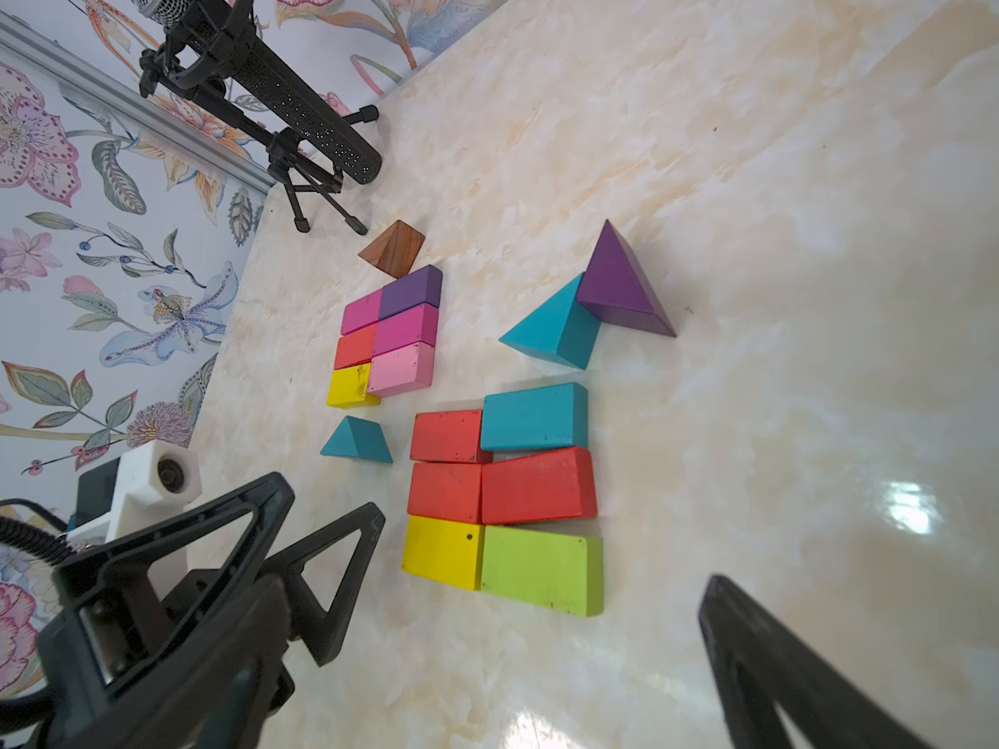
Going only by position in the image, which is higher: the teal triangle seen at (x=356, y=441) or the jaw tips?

In the image, the teal triangle seen at (x=356, y=441) appears higher than the jaw tips.

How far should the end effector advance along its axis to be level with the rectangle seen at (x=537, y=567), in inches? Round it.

Around 3 in forward.

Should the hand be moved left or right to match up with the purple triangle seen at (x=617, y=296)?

Right.

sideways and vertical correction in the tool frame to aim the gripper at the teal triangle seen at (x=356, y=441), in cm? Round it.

The gripper should go 11 cm left and 11 cm down.

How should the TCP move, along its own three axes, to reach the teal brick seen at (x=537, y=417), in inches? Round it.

The TCP reaches the teal brick seen at (x=537, y=417) after a tool-frame translation of 1 in right, 2 in down and 6 in forward.

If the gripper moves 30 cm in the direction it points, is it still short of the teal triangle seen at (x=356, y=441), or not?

no

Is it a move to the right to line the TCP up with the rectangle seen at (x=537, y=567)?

yes

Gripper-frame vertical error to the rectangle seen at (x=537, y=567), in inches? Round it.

The up/down move of the end effector in its own frame that lines it up with the rectangle seen at (x=537, y=567) is 4 in down.

